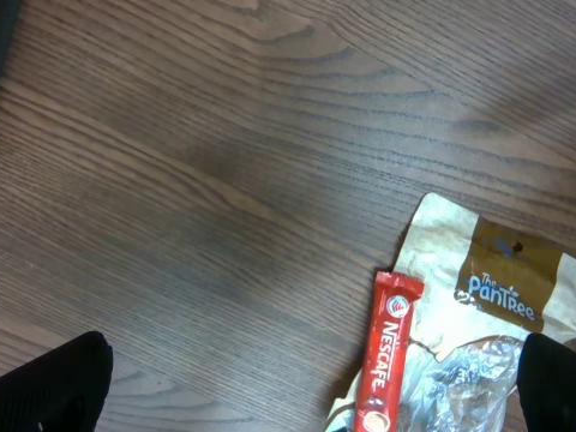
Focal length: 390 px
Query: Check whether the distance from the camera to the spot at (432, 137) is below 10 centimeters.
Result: No.
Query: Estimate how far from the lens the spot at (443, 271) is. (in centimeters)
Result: 27.2 centimeters or so.
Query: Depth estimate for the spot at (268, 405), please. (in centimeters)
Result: I'd estimate 30.8 centimeters.
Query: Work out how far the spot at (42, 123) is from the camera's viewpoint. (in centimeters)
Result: Maybe 27.7 centimeters.
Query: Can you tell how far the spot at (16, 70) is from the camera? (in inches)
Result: Maybe 10.7 inches.
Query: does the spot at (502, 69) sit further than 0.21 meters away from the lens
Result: Yes.
